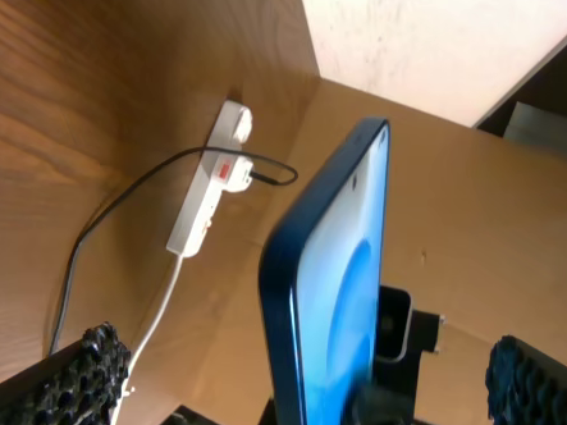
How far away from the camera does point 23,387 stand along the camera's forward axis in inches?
2.75

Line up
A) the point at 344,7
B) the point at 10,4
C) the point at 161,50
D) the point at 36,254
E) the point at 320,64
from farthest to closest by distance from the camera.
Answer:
the point at 320,64
the point at 344,7
the point at 161,50
the point at 36,254
the point at 10,4

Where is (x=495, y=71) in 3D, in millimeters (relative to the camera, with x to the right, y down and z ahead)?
(325, -216, 612)

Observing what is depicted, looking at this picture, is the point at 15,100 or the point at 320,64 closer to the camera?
the point at 15,100

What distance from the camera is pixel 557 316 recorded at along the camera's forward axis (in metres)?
0.783

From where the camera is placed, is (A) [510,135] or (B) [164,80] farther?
(A) [510,135]

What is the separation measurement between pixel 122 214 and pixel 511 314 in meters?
0.758

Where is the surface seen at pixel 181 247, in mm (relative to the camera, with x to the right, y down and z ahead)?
(-125, 43, 522)

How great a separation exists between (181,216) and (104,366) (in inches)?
17.42

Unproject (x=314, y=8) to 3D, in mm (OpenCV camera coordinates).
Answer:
(50, -329, 665)

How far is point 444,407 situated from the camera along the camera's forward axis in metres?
0.821

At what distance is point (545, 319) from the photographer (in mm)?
789

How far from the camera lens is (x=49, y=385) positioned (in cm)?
7.3

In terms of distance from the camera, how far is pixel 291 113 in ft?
2.761

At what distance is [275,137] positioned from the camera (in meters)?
0.811

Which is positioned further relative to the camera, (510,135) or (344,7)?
(510,135)

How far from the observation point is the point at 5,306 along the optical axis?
31.4cm

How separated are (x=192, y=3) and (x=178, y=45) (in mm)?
40

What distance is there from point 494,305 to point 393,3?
607 millimetres

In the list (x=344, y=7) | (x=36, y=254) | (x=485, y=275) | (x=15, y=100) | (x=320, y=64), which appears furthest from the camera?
(x=320, y=64)

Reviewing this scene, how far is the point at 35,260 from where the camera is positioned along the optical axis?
0.324m

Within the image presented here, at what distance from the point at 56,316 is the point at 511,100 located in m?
0.845

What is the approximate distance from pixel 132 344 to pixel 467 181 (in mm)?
697
